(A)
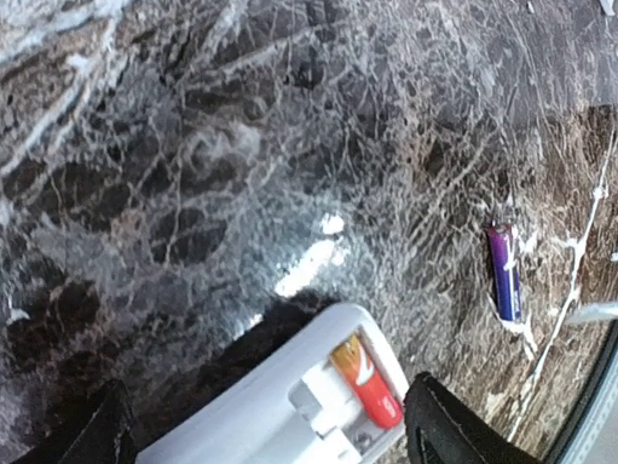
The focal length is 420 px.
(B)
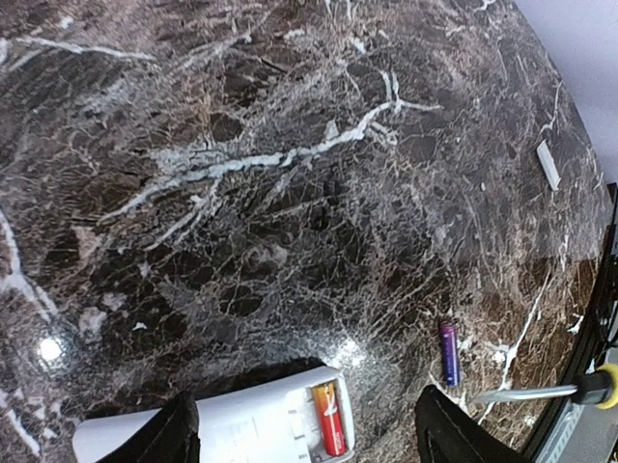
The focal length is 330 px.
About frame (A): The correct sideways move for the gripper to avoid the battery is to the left.
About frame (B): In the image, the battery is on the right.
